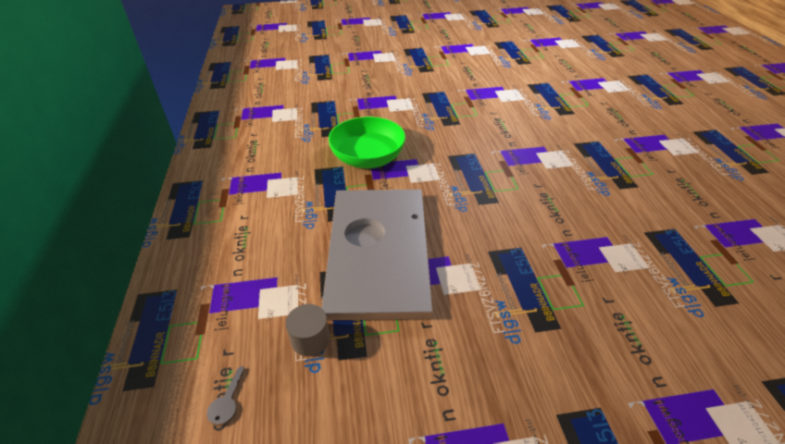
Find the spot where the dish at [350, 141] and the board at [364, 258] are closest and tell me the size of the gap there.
2.0 inches
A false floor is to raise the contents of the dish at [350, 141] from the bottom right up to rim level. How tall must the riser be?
0.9 inches
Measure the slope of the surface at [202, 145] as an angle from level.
0°
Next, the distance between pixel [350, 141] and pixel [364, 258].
9.6 inches
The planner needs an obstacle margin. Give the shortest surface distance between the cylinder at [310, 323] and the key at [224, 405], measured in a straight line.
1.8 inches
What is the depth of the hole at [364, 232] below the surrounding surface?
0.4 inches
